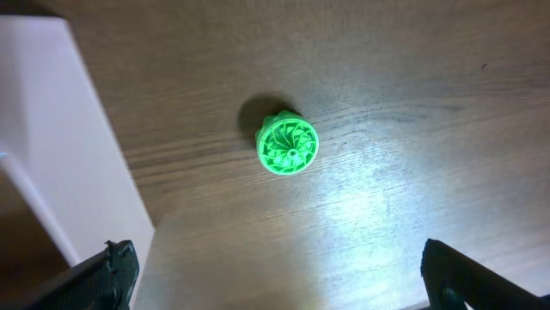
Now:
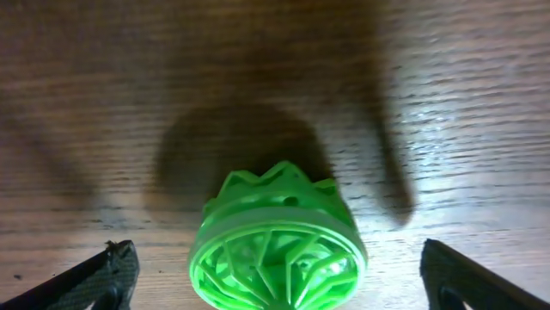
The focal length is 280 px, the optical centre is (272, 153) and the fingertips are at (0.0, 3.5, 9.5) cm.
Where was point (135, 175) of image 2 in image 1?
[228, 123]
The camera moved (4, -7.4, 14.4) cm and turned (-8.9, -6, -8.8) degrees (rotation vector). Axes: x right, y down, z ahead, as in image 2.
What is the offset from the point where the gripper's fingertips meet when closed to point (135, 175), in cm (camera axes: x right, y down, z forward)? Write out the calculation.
Same point in image 1: (228, 123)
Lens distortion: small
With the camera's turn undone = (228, 123) rotated by (8.9, 6, 8.8) degrees = (265, 74)
Shift in x = 265 − 135 = 130 px
Pixels from centre = 265 − 272 = -7 px
Depth = (focal length × move right − pixels from centre × move ahead) / shift = (280 × 4 − (-7) × 14.4) / 130 = (1120 − (-100.8)) / 130 = 1220.8 / 130 = 9.4 cm
Right of the camera = (x − centre x) × depth / focal length = (135 − 272) × 9.4 / 280 = -4.6 cm
Down from the camera = (y − centre y) × depth / focal length = (175 − 153) × 9.4 / 280 = 0.7 cm
From the fingertips = (right, down, depth) − fingertips = (-4.6, 0.7, 9.4) − (0.0, 3.5, 9.5) = (-4.6, -2.8, -0.1) cm
Between the fingers? no
